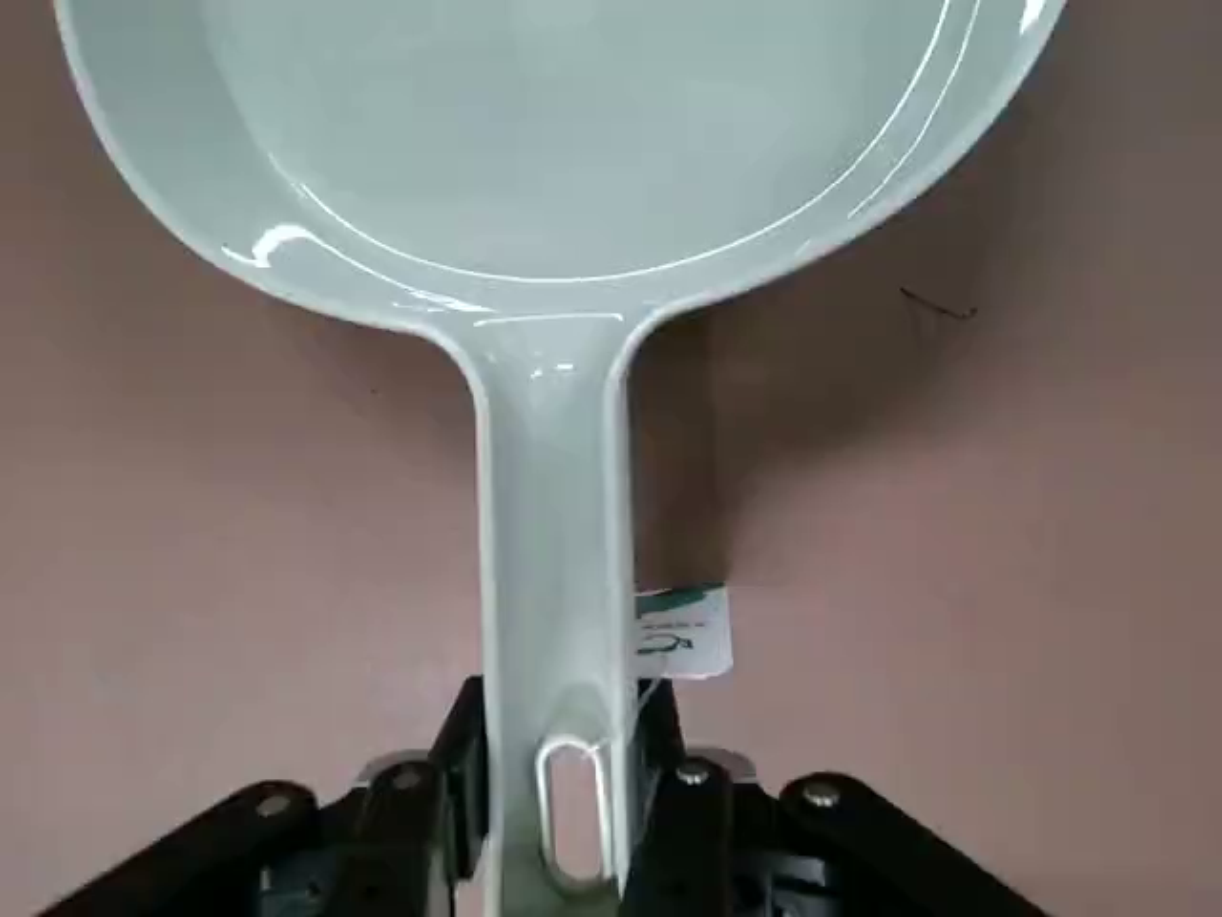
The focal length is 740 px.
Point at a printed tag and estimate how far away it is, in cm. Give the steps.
Location: (680, 621)
Opposite edges: (684, 589), (684, 679)
Size in the image = 679 - 589 = 90 px
Physical size: about 2.7 cm
Depth = focal length * physical size / size in the image = 740 * 2.7 / 90 = 22.2 cm
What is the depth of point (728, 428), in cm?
20.4
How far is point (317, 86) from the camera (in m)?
0.198
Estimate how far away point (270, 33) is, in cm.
19.6
